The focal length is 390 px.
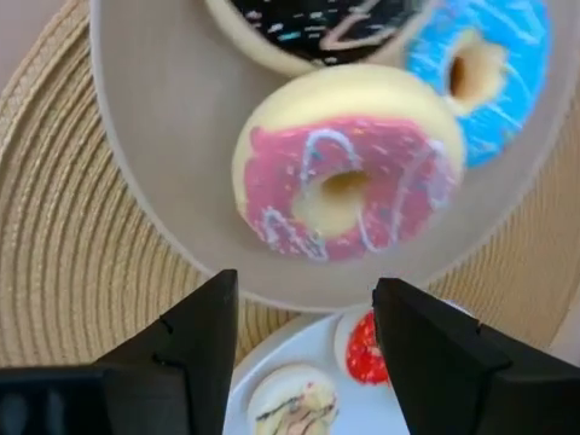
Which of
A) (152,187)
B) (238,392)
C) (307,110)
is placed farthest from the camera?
(238,392)

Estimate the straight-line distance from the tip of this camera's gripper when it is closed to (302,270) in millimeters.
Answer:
63

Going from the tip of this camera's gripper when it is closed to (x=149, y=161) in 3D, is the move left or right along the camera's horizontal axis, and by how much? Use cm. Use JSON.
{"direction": "left", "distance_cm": 5.5}

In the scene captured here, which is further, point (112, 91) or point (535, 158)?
point (535, 158)

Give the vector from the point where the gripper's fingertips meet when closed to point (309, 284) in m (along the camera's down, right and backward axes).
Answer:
(0.009, 0.003, -0.063)

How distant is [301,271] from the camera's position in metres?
0.17

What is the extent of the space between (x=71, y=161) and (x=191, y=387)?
0.12 meters

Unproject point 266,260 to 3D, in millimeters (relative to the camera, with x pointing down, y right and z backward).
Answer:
(18, -10, -167)

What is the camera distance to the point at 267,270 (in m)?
0.17

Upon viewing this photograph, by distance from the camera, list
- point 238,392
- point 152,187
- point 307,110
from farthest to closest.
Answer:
point 238,392 > point 152,187 > point 307,110

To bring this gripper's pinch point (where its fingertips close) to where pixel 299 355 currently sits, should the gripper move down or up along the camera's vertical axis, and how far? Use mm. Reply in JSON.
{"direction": "down", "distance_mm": 49}

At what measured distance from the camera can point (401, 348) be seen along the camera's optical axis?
3.44 inches

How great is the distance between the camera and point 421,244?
7.58 inches

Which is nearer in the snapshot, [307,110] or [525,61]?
[307,110]

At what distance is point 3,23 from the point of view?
0.12 metres

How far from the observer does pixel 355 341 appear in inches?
7.95

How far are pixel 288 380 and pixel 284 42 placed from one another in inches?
6.02

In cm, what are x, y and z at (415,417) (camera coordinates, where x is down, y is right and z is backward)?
(4.2, 2.6, -8.2)

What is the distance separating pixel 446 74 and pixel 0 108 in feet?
0.54

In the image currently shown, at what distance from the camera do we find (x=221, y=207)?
159 mm

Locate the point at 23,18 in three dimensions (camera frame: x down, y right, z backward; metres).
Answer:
(-0.066, -0.088, -0.126)

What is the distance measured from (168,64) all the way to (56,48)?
3.8cm

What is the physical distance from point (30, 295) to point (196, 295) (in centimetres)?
11.1

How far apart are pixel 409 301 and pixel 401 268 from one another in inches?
4.22

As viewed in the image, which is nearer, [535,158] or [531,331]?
[535,158]

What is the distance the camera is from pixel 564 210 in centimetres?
26.2

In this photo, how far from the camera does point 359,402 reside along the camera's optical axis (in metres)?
0.23
